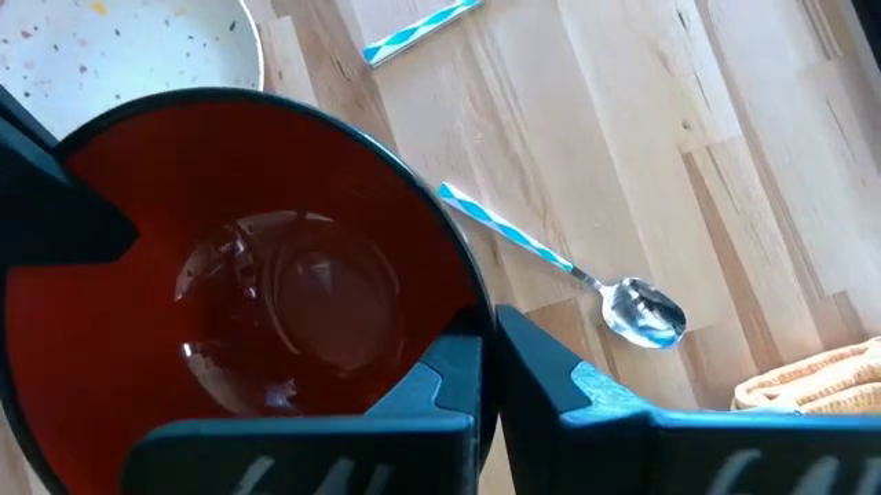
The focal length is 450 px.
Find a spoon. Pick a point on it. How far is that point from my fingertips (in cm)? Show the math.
Where the fingertips would meet: at (493, 324), depth: about 10.9 cm
Spoon: at (643, 316), depth: about 28.4 cm
Ahead = object depth - fingertip depth = 28.4 - 10.9 = 17.5 cm
Right of the fingertips: about 11.3 cm
Down from the fingertips: about 2.6 cm
Total distance = sqrt(ahead^2 + right^2 + down^2) = sqrt(17.5^2 + 11.3^2 + 2.6^2) = 21.0 cm
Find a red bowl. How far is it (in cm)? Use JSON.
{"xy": [295, 277], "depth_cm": 14.1}
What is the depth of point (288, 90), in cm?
31.5
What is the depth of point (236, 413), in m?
0.13
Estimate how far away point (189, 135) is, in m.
0.11
